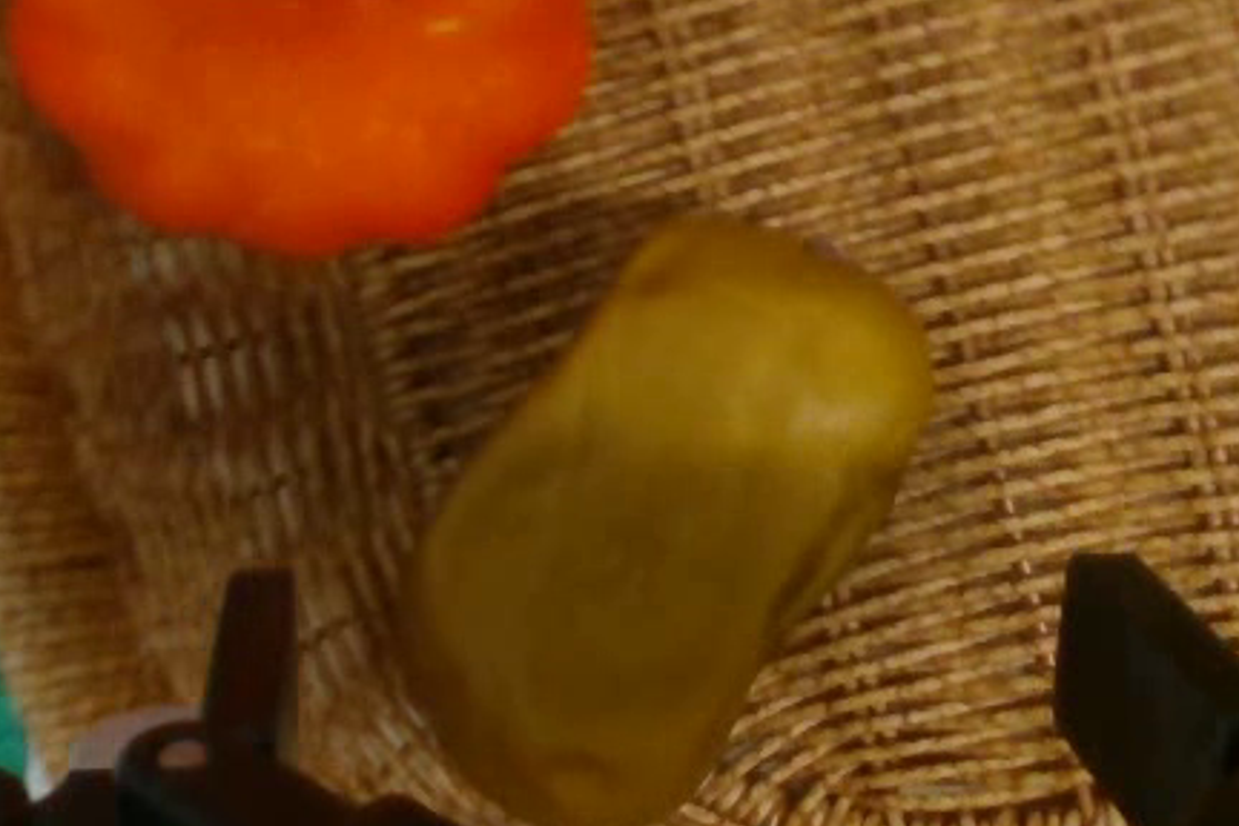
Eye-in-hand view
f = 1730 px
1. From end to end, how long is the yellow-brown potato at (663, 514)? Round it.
~4 in
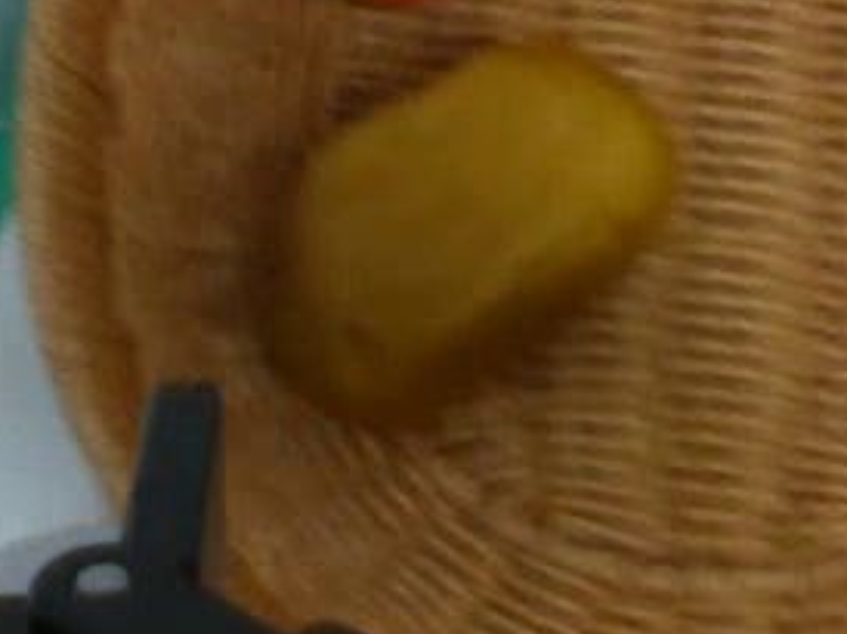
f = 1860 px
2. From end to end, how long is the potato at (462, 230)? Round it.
~4 in
